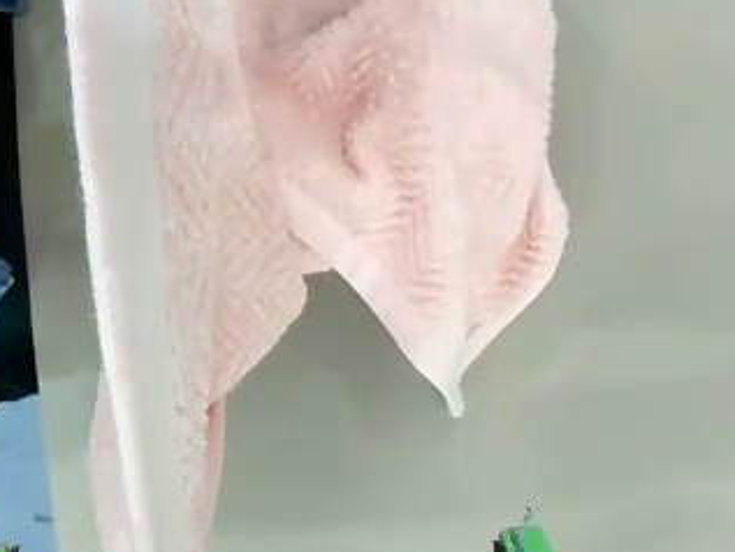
The range from the camera to point (499, 288) is 50.5 centimeters.
The z-distance from the camera to point (281, 548) is 56.4 centimeters.
Between point (631, 335) and point (35, 163), the one that lies farther from the camera is point (35, 163).
